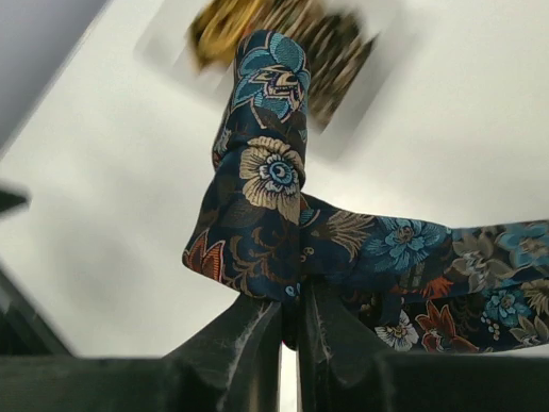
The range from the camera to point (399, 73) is forty-nine centimetres.
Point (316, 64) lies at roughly forty-five centimetres from the camera.
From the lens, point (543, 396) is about three centimetres away.
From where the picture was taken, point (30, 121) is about seventy centimetres away.
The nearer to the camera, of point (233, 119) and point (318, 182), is point (233, 119).
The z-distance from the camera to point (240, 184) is twelve centimetres.
